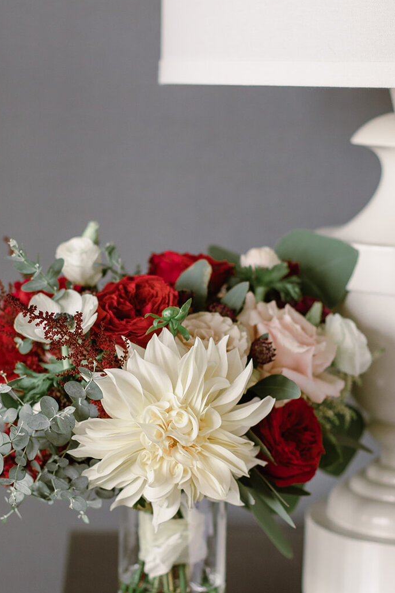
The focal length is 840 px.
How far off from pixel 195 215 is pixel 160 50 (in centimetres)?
21

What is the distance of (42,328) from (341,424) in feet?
1.35

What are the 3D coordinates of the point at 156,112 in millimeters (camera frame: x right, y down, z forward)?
(-52, -234, 1077)

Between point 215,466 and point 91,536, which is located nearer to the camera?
point 215,466

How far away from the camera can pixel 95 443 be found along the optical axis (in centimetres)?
62

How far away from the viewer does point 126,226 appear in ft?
3.60

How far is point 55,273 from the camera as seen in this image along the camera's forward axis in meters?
0.70

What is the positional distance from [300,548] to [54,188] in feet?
1.80

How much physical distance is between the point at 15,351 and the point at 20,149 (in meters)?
0.44

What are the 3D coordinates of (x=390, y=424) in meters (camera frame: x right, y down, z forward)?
(0.20, 0.13, 0.87)

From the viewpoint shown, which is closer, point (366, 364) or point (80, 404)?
point (80, 404)

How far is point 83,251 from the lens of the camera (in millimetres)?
735

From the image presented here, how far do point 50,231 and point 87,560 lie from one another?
0.41 meters

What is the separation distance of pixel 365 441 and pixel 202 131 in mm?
461

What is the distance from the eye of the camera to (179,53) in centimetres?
74

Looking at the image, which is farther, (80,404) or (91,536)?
(91,536)

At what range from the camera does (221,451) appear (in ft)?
2.03

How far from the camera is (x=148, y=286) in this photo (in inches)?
26.8

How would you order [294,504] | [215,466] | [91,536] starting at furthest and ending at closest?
1. [91,536]
2. [294,504]
3. [215,466]

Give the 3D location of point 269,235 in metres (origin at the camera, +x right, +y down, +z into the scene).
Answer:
(0.09, -0.08, 1.11)

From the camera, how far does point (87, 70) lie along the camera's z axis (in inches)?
41.8

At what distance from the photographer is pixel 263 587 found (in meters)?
0.93

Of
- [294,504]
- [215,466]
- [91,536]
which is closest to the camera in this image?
[215,466]
